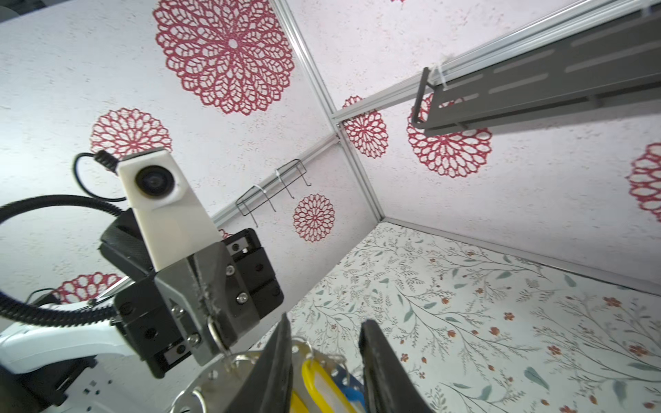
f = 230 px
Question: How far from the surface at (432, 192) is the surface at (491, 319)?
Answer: 33.2 cm

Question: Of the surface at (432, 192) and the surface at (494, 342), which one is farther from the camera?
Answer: The surface at (432, 192)

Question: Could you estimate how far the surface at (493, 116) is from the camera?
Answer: 34.8 cm

